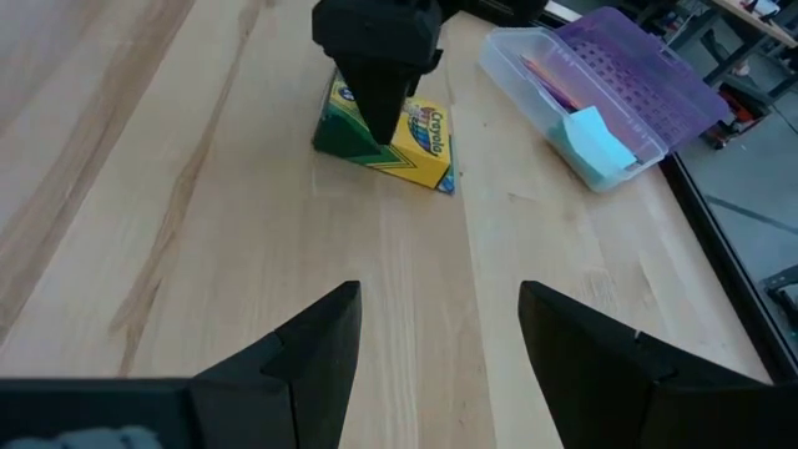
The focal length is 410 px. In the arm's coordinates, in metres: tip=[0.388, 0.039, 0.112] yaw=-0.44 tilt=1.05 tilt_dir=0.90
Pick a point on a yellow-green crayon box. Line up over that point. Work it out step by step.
Yellow-green crayon box: pixel (417, 160)
Spot straight below the gripper: (329, 404)
Gap right in the image ≈ 0.040 m
Gap up in the image ≈ 0.164 m
Image right, in the arm's axes = (cos(yaw), sin(yaw)) = (cos(-0.44), sin(-0.44)) = (0.905, -0.426)
Image up, in the arm's axes = (-sin(yaw), cos(yaw)) = (0.426, 0.905)
Move = gap right · image right + gap up · image up = 0.040 · (0.905, -0.426) + 0.164 · (0.426, 0.905) = (0.106, 0.131) m
Goal = tip + move = (0.388, 0.039) + (0.106, 0.131) = (0.494, 0.170) m
Distance to move = √(0.106² + 0.131²) = 0.169 m
Lined up before moving (within 0.02 m)? 0.169 ≥ 0.02, so no
